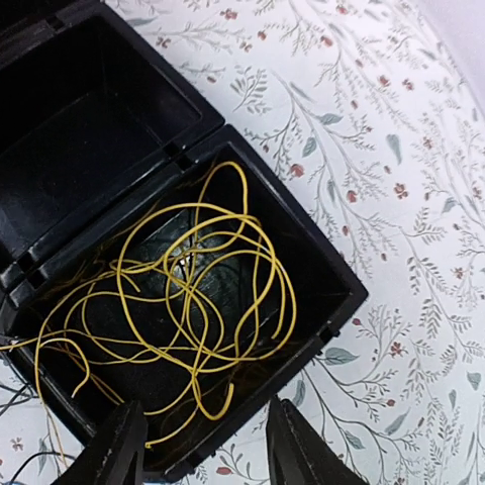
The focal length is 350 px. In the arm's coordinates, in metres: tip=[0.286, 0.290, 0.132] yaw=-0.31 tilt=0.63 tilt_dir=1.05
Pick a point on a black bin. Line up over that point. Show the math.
Black bin: at (43, 131)
Spot straight below the gripper: (176, 357)
Error right in the image ≈ -0.097 m
Error up in the image ≈ 0.159 m
Image right, in the arm's axes = (cos(yaw), sin(yaw)) = (cos(-0.31), sin(-0.31)) = (0.952, -0.305)
Image up, in the arm's axes = (-sin(yaw), cos(yaw)) = (0.305, 0.952)
Move = error right × image right + error up × image up = -0.097 × (0.952, -0.305) + 0.159 × (0.305, 0.952) = (-0.044, 0.181) m
Goal = tip + move = (0.286, 0.290) + (-0.044, 0.181) = (0.242, 0.471) m
Distance to move = √((-0.044)² + 0.181²) = 0.186 m
Lined up already (within 0.02 m)? 0.186 ≥ 0.02, so no
